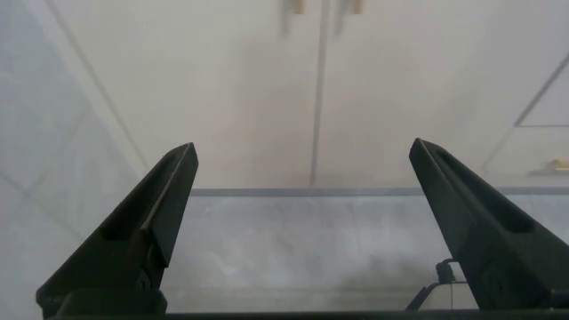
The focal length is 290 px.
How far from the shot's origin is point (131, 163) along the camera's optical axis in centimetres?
65.0

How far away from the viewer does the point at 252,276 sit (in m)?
0.697

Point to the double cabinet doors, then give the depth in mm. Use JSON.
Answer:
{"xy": [316, 98], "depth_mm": 533}

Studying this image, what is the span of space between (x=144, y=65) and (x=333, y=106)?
335mm

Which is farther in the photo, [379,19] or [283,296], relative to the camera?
[283,296]

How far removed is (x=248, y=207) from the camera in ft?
2.674

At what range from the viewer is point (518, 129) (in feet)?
1.970

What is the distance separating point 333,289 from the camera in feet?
2.216

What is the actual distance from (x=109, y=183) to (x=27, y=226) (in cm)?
18.2

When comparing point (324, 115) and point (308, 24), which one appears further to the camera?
point (324, 115)

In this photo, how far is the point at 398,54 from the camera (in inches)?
18.52

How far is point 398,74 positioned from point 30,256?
0.634m

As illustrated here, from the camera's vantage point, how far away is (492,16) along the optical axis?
0.427 metres

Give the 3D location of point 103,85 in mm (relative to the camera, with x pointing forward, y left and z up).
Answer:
(503, 313, 136)

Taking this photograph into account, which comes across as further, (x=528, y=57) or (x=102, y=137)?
(x=102, y=137)

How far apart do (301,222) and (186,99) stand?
1.445 feet

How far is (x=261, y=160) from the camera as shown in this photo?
0.656 meters

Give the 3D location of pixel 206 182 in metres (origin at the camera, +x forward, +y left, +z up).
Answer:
(0.713, 0.188, -0.046)
